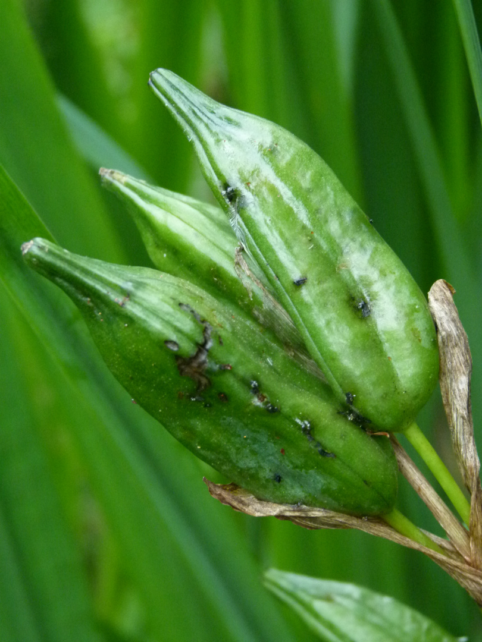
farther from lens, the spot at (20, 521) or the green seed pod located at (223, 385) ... spot at (20, 521)
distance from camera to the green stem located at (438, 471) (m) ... 0.120
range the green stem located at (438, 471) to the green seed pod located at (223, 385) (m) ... 0.028
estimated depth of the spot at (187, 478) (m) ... 0.147
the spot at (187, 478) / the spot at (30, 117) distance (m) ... 0.058
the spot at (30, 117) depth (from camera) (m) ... 0.148
